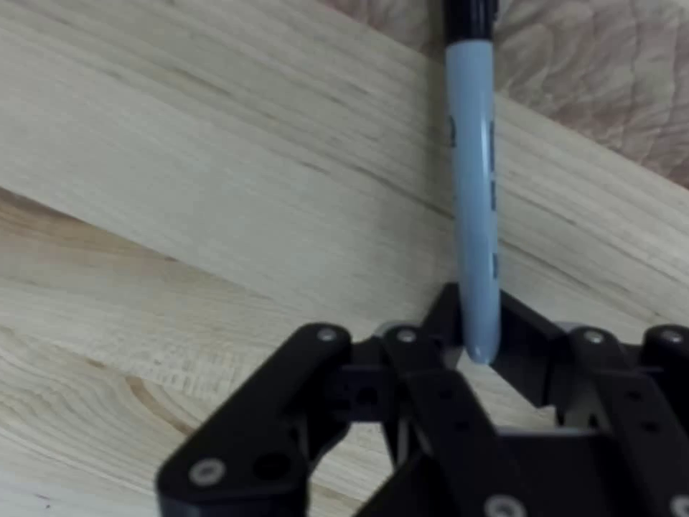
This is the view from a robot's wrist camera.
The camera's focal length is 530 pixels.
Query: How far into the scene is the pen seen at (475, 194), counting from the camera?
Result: About 13.7 cm from the camera.
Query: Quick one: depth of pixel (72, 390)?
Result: 17.6 cm.
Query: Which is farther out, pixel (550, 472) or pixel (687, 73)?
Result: Pixel (687, 73) is farther.
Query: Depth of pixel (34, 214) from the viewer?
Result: It's 16.1 cm away.
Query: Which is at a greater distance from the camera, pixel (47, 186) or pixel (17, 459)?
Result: Pixel (17, 459) is deeper.
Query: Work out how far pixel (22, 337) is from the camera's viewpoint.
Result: It's about 17.1 cm away.
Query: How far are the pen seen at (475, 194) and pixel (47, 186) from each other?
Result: It's about 12.3 cm.
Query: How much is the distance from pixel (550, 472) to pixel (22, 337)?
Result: It comes to 16.0 cm.
